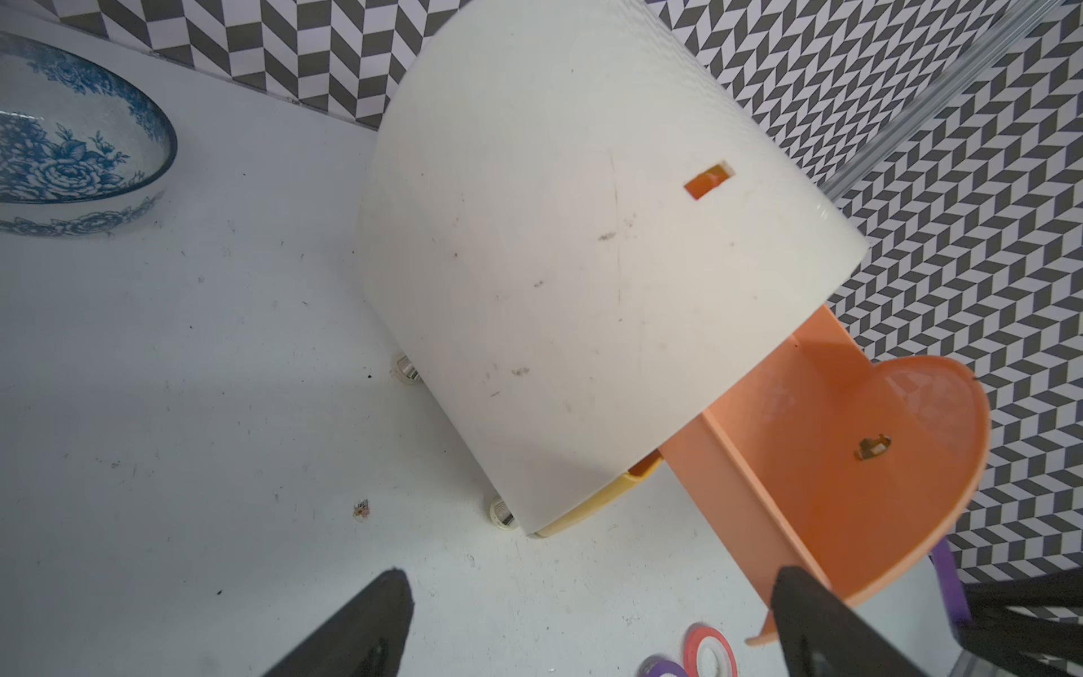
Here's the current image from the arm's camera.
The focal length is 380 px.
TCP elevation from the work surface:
18.8 centimeters
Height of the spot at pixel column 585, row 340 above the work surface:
19.2 centimeters
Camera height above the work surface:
27.9 centimeters
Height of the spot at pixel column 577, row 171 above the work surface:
21.8 centimeters
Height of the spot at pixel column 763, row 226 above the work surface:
24.4 centimeters
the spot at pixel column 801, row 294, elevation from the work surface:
24.1 centimeters
